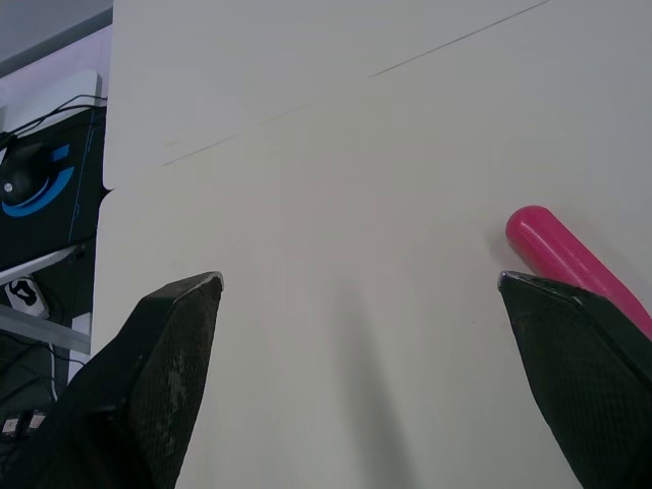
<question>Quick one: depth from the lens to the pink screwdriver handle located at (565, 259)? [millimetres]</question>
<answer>Roughly 169 mm.</answer>
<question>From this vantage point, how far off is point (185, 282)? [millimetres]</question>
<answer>Approximately 92 mm.</answer>
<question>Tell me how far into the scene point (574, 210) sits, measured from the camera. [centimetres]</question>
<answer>I'd estimate 19.9 cm.</answer>
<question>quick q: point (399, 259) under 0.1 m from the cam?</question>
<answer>nope</answer>
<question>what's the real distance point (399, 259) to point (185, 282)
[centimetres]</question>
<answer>That's roughly 13.9 cm.</answer>
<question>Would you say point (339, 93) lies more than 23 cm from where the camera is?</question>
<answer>yep</answer>
